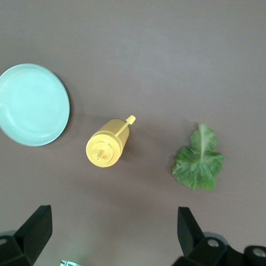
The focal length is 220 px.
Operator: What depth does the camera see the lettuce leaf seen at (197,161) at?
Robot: roughly 50.4 centimeters
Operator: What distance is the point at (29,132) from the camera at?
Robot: roughly 54.6 centimeters
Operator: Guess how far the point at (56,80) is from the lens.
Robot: roughly 50.4 centimeters
